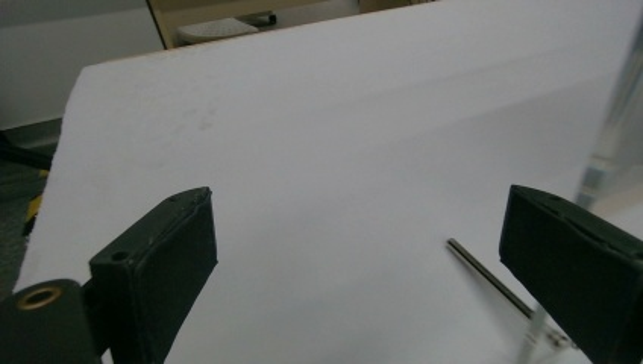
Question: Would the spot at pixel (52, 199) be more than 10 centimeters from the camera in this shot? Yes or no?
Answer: yes

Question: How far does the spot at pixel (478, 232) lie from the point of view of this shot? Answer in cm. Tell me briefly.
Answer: The spot at pixel (478, 232) is at a depth of 19.9 centimeters.

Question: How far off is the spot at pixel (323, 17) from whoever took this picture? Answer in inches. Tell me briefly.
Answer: The depth of the spot at pixel (323, 17) is 80.1 inches.

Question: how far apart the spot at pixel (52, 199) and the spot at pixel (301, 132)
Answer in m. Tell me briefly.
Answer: Between the spot at pixel (52, 199) and the spot at pixel (301, 132), the distance is 0.187 meters.

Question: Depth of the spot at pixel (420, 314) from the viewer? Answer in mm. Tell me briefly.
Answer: In this image, the depth of the spot at pixel (420, 314) is roughly 164 millimeters.

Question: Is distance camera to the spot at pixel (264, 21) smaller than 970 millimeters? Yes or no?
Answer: no

